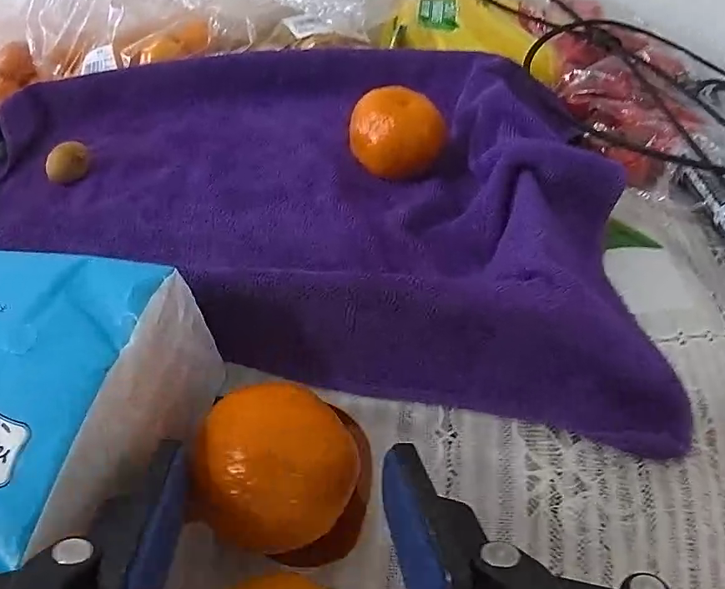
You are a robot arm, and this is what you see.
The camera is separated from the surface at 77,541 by 6.9cm.
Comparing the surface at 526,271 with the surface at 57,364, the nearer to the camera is the surface at 57,364.
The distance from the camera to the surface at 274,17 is 30.7cm.
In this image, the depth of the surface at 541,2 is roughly 33.4cm.
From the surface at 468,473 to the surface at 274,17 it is 30.2cm.
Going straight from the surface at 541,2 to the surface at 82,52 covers 35.7cm.
